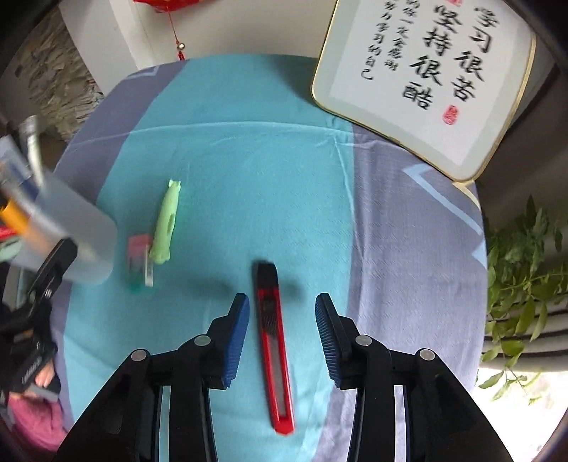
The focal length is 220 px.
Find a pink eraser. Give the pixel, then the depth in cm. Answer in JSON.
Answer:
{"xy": [140, 261], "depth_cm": 13.8}

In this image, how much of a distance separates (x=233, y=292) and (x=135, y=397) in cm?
10.0

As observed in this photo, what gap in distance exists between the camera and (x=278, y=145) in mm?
176

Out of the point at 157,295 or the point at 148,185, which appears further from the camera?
the point at 148,185

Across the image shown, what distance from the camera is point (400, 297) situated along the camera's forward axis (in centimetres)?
13.8

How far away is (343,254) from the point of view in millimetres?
149

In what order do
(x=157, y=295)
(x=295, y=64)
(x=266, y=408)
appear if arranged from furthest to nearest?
(x=295, y=64), (x=157, y=295), (x=266, y=408)

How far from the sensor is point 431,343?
0.415 feet

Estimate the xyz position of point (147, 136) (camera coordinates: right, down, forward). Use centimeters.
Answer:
(-15.0, -11.8, 18.8)

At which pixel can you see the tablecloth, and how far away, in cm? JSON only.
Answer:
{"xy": [249, 149], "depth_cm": 17.6}

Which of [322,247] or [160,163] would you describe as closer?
[322,247]

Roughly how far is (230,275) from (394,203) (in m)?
0.14

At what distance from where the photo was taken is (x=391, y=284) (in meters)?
0.14

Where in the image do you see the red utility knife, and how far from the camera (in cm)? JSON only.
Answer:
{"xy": [274, 350], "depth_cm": 12.9}

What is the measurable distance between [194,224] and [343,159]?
0.434 ft

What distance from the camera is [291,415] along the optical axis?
0.371 feet

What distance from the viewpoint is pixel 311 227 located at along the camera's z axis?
0.508 ft

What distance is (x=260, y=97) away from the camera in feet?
0.65

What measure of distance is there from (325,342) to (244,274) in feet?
0.24

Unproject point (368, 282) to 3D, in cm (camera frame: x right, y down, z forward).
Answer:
(6.0, 2.8, 14.3)
